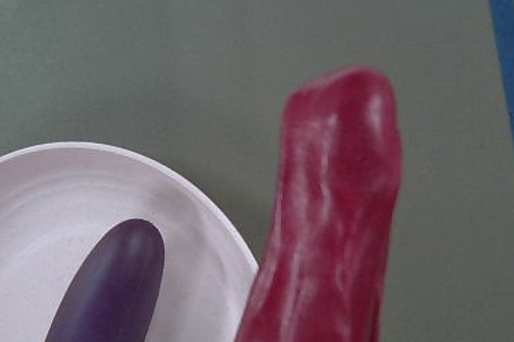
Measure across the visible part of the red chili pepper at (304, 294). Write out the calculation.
Actual size ≈ 3.0 cm
Edges: (251, 289), (380, 301)
Size in the image = √((380 - 251)² + (301 - 289)²) = 130 px
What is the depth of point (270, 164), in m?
0.297
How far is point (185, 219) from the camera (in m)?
0.297
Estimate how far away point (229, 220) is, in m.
0.276
